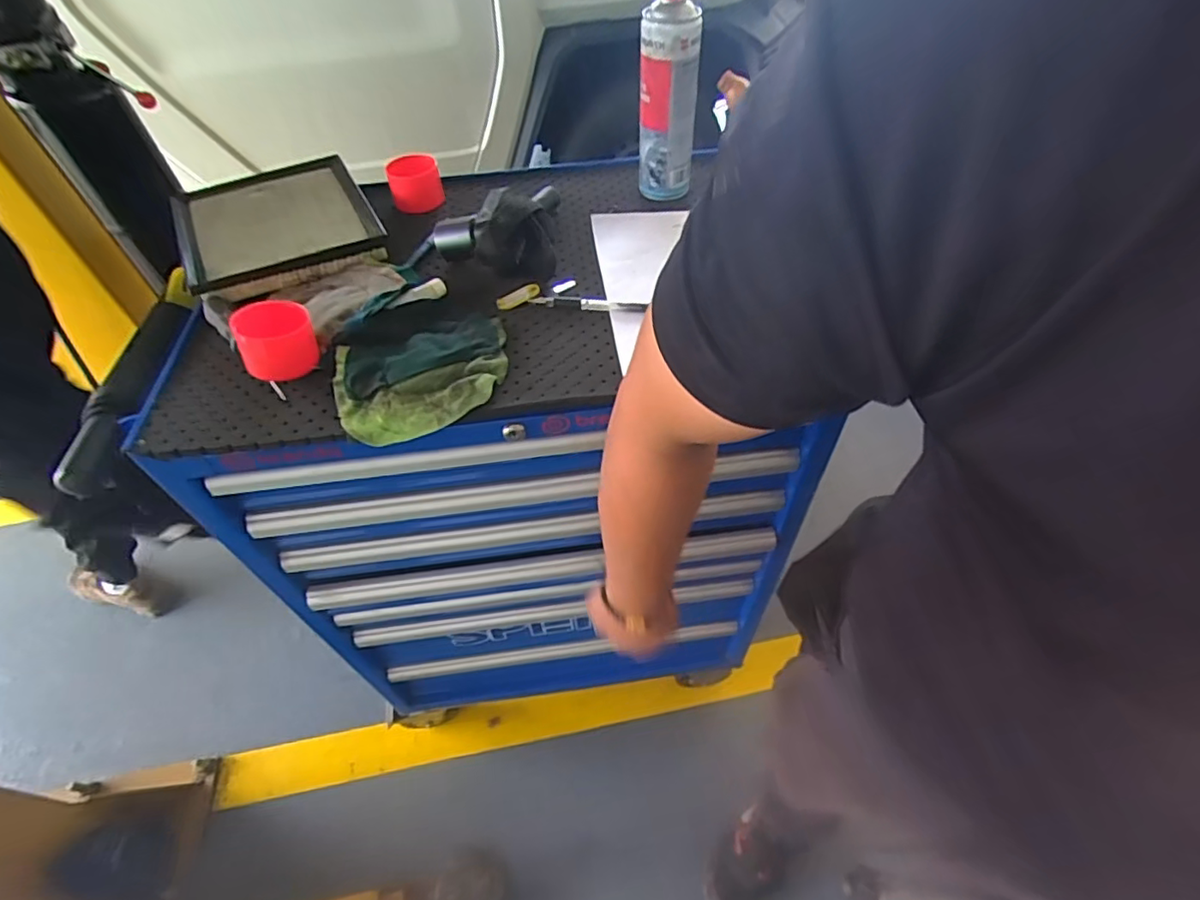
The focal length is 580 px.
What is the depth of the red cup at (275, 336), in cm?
55.4
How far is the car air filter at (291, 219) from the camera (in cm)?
70.2
